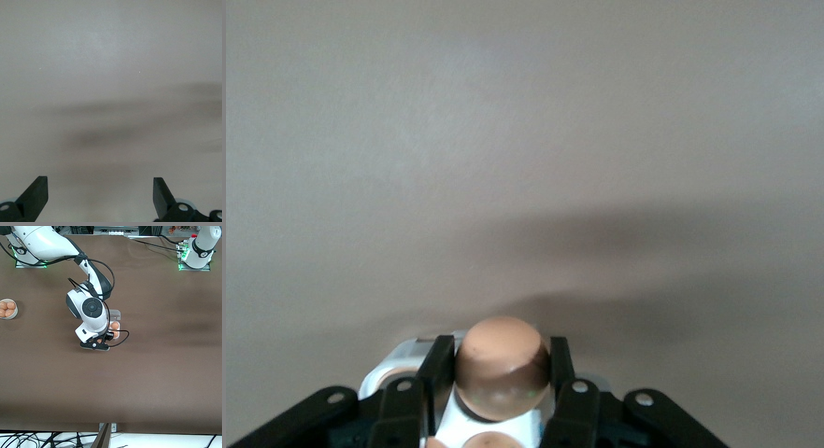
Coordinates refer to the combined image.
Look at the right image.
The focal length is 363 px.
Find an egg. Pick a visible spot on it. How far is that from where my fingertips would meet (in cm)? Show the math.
Where the fingertips would meet: at (503, 356), depth ≈ 16.4 cm
Egg: at (502, 374), depth ≈ 13.9 cm
Forward = object depth - fingertip depth = 13.9 - 16.4 = -2.5 cm
Right of the fingertips ≈ 0.1 cm
Down from the fingertips ≈ -0.2 cm
Distance = √(forward² + right² + down²) = √((-2.5)² + 0.1² + (-0.2)²) = 2.5 cm
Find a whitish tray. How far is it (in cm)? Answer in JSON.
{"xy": [392, 367], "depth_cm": 21.2}
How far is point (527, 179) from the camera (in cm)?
22.8
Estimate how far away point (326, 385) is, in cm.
25.1
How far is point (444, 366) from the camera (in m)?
0.141
